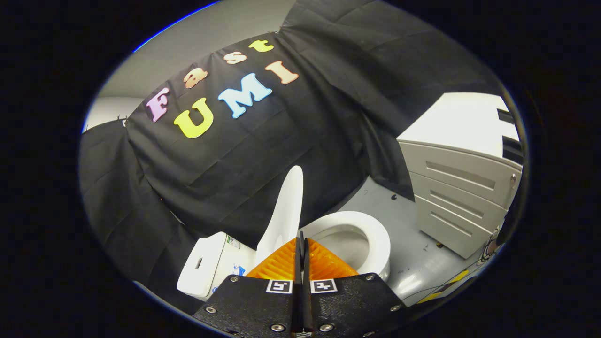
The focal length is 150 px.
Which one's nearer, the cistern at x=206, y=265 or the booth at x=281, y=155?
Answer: The cistern.
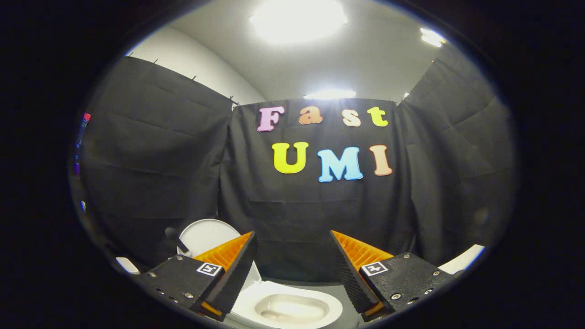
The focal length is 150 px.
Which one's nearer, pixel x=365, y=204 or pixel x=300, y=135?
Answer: Pixel x=365, y=204.
